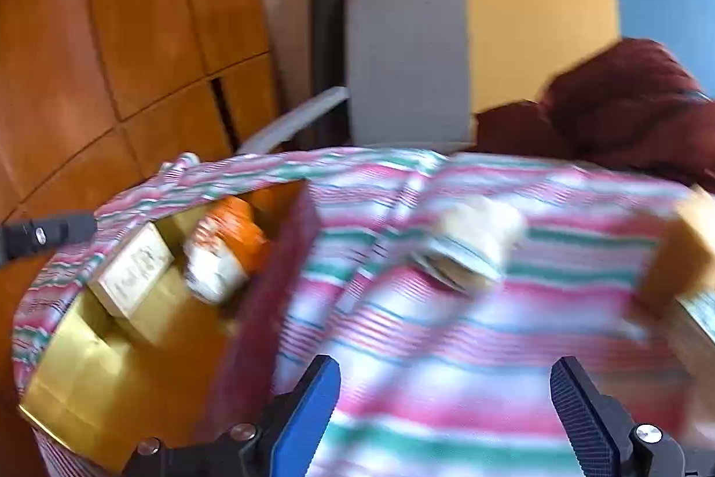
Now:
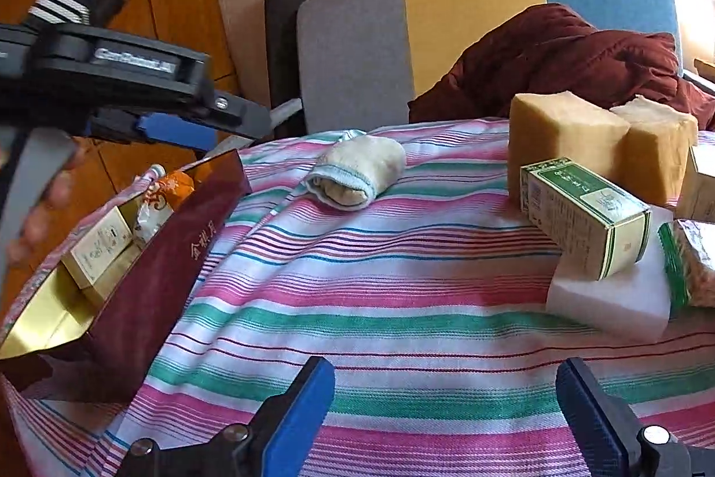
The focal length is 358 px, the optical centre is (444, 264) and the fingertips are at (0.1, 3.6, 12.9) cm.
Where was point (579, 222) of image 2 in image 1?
out of view
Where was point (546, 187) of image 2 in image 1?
[704, 336]
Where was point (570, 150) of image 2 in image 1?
[714, 277]
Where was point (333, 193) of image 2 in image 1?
[450, 271]
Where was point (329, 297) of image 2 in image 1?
[469, 418]
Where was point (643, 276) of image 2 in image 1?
out of view
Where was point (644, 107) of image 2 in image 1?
out of view
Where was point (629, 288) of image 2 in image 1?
out of view
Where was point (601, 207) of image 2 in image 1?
out of view
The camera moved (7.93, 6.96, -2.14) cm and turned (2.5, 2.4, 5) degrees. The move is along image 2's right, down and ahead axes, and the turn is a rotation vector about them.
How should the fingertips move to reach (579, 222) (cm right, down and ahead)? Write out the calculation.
Match in image 1: out of view, so can't triangulate
Estimated depth: about 15.2 cm
Right of the camera: about 6.0 cm
Down from the camera: about -1.9 cm
Offset = (right, down, depth) - fingertips = (6.0, -1.9, 15.2) - (0.1, 3.6, 12.9) = (5.9, -5.5, 2.3) cm
Between the fingers? no
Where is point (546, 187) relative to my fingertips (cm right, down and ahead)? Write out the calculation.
Match in image 1: (704, 336)
Lens distortion: too large to triangulate
Estimated depth: about 16.8 cm
Right of the camera: about 5.0 cm
Down from the camera: about -3.8 cm
Offset = (right, down, depth) - fingertips = (5.0, -3.8, 16.8) - (0.1, 3.6, 12.9) = (4.9, -7.4, 3.9) cm
Between the fingers? no
